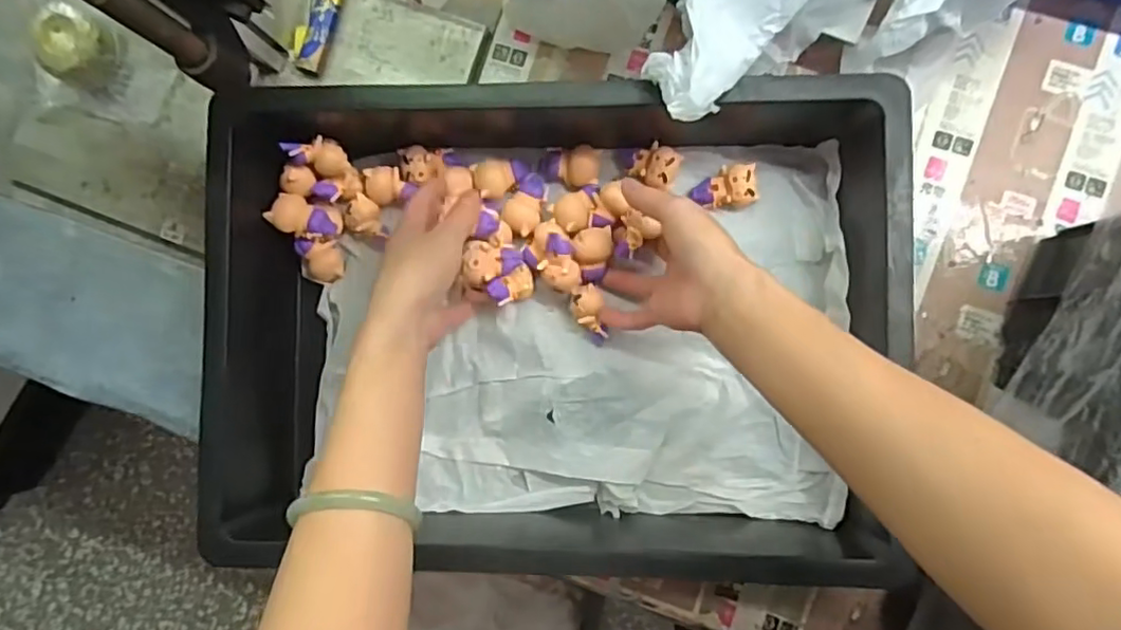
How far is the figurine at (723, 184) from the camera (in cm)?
47.0
